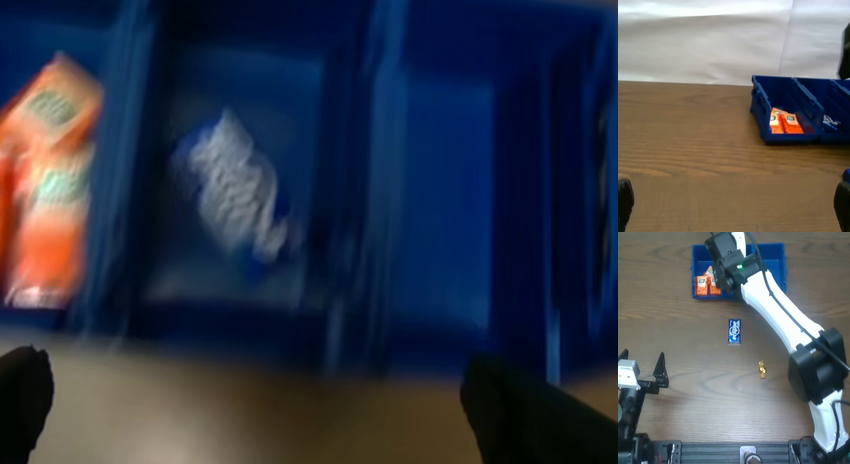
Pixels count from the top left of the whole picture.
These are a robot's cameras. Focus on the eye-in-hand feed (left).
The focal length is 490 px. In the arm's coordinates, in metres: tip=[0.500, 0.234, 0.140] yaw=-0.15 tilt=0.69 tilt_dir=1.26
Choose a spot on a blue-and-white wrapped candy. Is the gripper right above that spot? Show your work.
Blue-and-white wrapped candy: pixel (235, 197)
Going straight down, the gripper lands at: (228, 318)
Gap right in the picture ≈ 0.001 m
Gap up in the picture ≈ 0.056 m
Picture right, in the arm's axes = (cos(yaw), sin(yaw)) = (cos(-0.15), sin(-0.15)) = (0.989, -0.149)
Picture up, in the arm's axes = (-sin(yaw), cos(yaw)) = (0.149, 0.989)
Move = gap right × picture right + gap up × picture up = 0.001 × (0.989, -0.149) + 0.056 × (0.149, 0.989) = (0.009, 0.055) m
New position = tip + move = (0.500, 0.234) + (0.009, 0.055) = (0.509, 0.289) m
Length of the move = √(0.009² + 0.055²) = 0.056 m
Lined up (within 0.02 m)? 0.056 ≥ 0.02, so no
